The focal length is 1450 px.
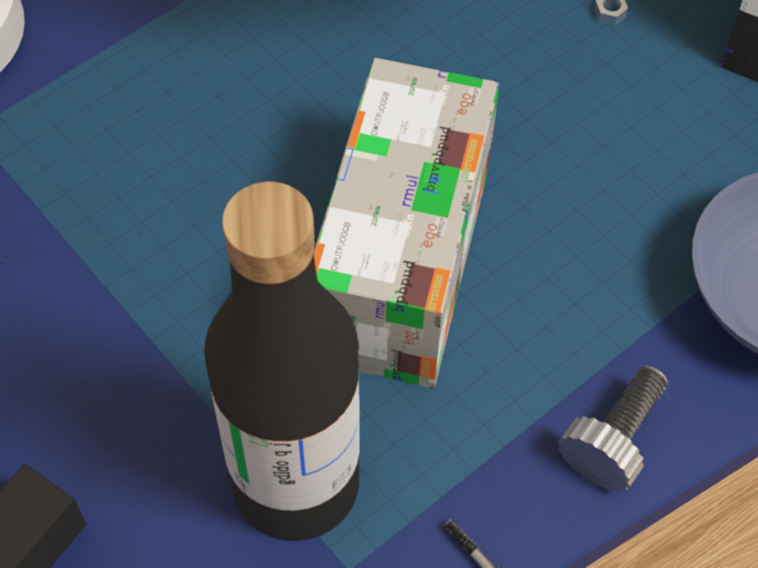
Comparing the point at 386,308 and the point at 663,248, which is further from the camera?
the point at 663,248

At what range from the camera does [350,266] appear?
2.129 feet

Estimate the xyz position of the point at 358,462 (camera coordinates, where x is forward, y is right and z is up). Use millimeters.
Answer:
(651, -9, -80)

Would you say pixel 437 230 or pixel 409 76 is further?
pixel 409 76

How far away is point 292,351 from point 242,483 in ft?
0.40

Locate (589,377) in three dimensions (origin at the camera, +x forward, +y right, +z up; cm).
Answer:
(71.0, 10.3, -4.6)

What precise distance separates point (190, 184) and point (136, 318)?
0.08 m

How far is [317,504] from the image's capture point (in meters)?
0.63

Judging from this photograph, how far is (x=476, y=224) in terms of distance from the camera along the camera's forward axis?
753 mm

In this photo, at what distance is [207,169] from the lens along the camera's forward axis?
2.522 feet

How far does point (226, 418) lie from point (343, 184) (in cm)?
14.7

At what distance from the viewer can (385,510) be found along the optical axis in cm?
67.5

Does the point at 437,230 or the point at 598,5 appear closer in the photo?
the point at 437,230

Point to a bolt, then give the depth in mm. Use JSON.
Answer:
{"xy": [609, 439], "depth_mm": 653}

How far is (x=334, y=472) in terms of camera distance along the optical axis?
614 mm

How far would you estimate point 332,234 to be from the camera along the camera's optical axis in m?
0.66

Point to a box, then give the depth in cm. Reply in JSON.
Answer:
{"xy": [407, 213], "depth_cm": 66.3}

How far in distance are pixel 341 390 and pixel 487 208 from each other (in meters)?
0.23

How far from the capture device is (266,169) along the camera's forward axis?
769mm
